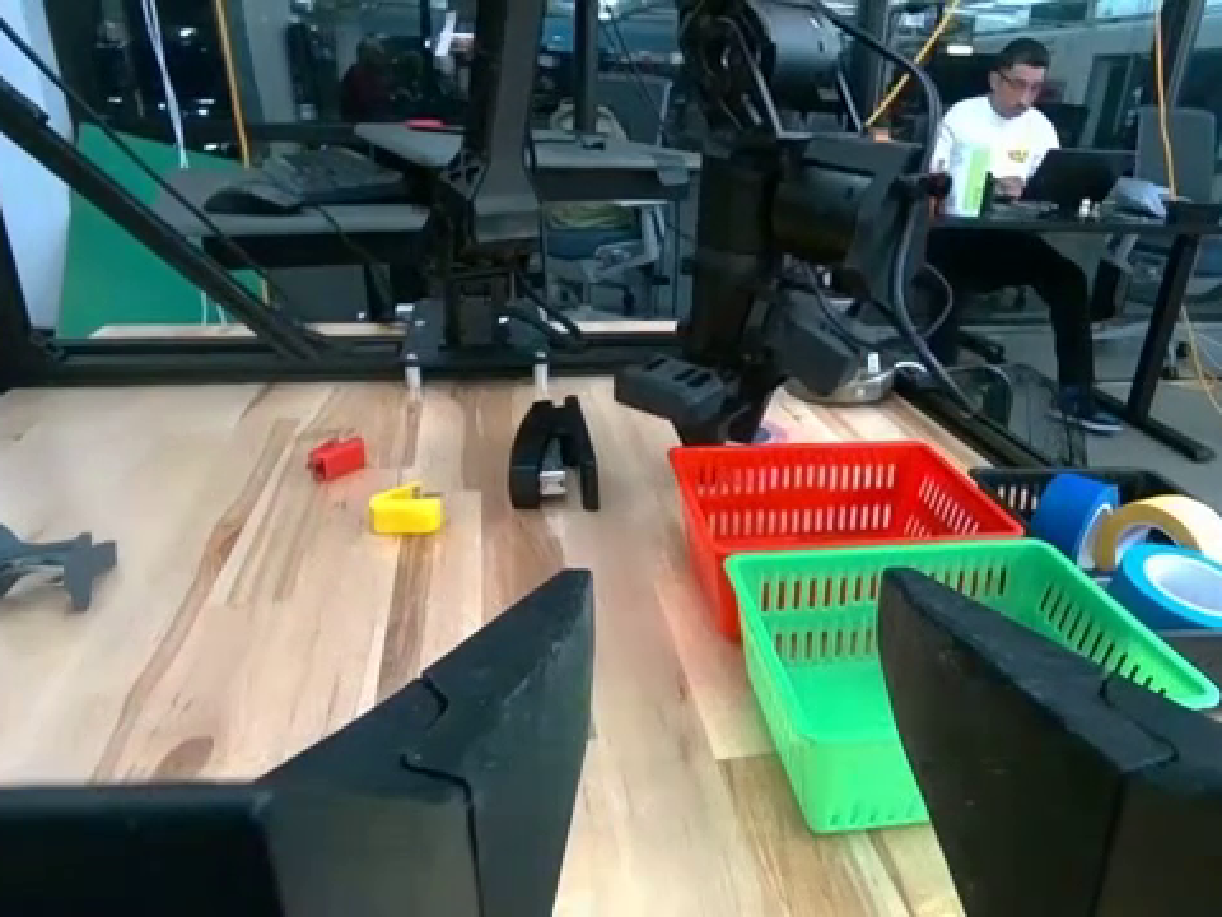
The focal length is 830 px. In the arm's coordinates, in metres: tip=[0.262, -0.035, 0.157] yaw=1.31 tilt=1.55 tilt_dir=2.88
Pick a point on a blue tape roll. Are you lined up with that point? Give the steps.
Blue tape roll: at (1177, 589)
Going straight down, the gripper lands: below the picture
Error right in the picture: about 0.213 m
Error up in the picture: about 0.211 m
Picture right, in the arm's axes = (cos(yaw), sin(yaw)) = (cos(1.31), sin(1.31)) = (0.258, 0.966)
Picture up, in the arm's axes = (-sin(yaw), cos(yaw)) = (-0.966, 0.258)
Move = error right * picture right + error up * picture up = 0.213 * (0.258, 0.966) + 0.211 * (-0.966, 0.258) = (-0.149, 0.260) m
Target = tip + move = (0.262, -0.035) + (-0.149, 0.260) = (0.113, 0.225) m
Length of the move = sqrt((-0.149)^2 + 0.260^2) = 0.300 m
Lined up (within 0.02 m)? 0.300 >= 0.02, so no
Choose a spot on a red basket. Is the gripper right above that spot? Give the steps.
Red basket: at (810, 495)
Going straight down, the gripper lands: below the picture
Error right in the picture: about 0.077 m
Error up in the picture: about 0.338 m
Picture right, in the arm's axes = (cos(yaw), sin(yaw)) = (cos(1.31), sin(1.31)) = (0.258, 0.966)
Picture up, in the arm's axes = (-sin(yaw), cos(yaw)) = (-0.966, 0.258)
Move = error right * picture right + error up * picture up = 0.077 * (0.258, 0.966) + 0.338 * (-0.966, 0.258) = (-0.307, 0.162) m
Target = tip + move = (0.262, -0.035) + (-0.307, 0.162) = (-0.045, 0.127) m
Length of the move = sqrt((-0.307)^2 + 0.162^2) = 0.347 m
Lined up (within 0.02 m)? 0.347 >= 0.02, so no
